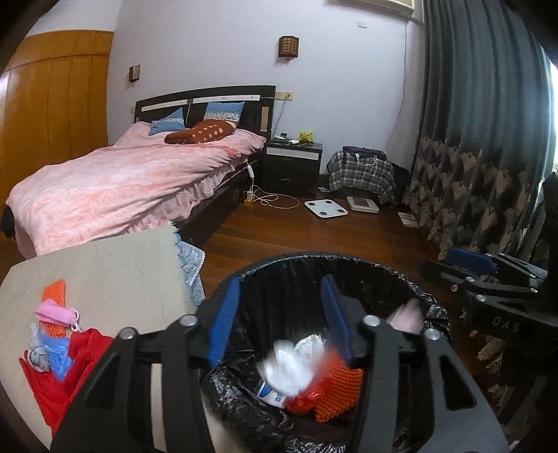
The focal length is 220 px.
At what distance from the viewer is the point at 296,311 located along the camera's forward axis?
0.363 m

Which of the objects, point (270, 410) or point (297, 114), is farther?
point (297, 114)

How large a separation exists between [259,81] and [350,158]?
3.977 feet

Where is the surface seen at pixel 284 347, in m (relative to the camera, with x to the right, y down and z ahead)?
(0.007, 0.214, 0.343)

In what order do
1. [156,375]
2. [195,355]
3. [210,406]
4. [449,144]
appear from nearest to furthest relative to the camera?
1. [195,355]
2. [210,406]
3. [156,375]
4. [449,144]

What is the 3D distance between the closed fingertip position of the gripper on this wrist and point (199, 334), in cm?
6.6

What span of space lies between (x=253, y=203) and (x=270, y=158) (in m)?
0.433

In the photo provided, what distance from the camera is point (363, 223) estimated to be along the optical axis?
1.600 metres

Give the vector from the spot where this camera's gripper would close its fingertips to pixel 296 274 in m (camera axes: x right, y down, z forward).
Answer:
(0.028, 0.044, 0.233)

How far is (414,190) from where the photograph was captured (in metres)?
1.663

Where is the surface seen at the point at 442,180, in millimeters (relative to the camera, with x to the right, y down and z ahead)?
(1176, -351, 1201)

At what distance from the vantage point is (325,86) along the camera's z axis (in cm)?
174.4

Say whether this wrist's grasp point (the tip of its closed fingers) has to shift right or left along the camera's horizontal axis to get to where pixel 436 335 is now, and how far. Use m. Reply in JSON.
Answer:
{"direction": "right", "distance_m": 0.063}

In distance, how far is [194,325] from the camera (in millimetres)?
73

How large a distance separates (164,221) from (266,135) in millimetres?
1534

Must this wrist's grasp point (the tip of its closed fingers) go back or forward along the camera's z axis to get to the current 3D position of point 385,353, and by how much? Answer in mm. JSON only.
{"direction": "back", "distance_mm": 73}

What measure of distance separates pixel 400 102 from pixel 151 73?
303.4cm

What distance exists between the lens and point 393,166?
5.947ft

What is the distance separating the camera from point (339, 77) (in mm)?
1665

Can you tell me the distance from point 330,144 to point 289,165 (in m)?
0.554

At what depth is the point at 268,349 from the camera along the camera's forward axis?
33.9 cm

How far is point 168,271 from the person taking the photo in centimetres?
33.2

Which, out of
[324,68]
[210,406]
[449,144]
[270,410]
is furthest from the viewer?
[324,68]

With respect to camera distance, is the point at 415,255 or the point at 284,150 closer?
the point at 415,255

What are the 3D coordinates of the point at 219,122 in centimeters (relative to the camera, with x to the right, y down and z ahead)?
(-54.0, -94.3, 167.9)

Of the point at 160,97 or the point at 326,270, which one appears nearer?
the point at 326,270

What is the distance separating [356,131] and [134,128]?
2.524m
